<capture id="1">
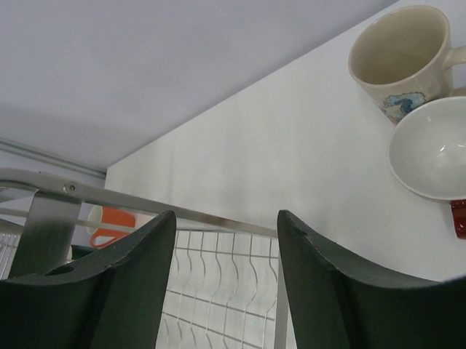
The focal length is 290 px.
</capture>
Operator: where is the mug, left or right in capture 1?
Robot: right
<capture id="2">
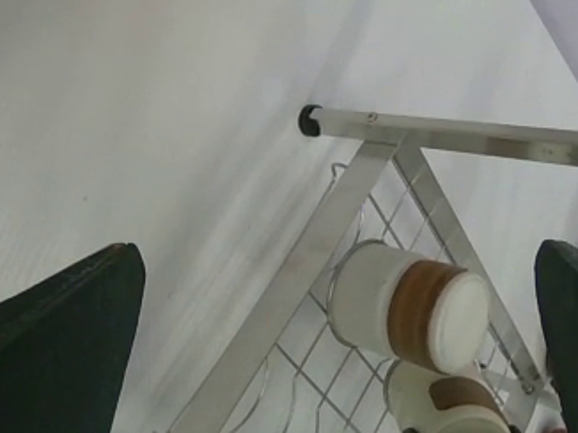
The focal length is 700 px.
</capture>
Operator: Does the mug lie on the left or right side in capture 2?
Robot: right
